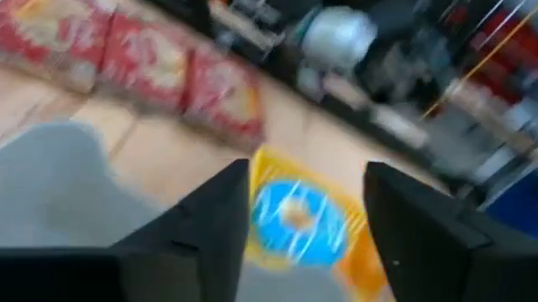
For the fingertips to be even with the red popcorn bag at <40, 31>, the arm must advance 9.3 inches.
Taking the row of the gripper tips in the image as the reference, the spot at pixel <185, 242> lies below it.
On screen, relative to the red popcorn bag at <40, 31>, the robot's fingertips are lower.
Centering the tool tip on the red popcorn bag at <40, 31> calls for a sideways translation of 8.7 inches left.
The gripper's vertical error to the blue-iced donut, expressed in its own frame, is 4.5 inches down.
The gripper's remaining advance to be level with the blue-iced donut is 5.1 inches.
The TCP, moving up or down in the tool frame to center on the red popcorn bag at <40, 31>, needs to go 0.3 inches up.
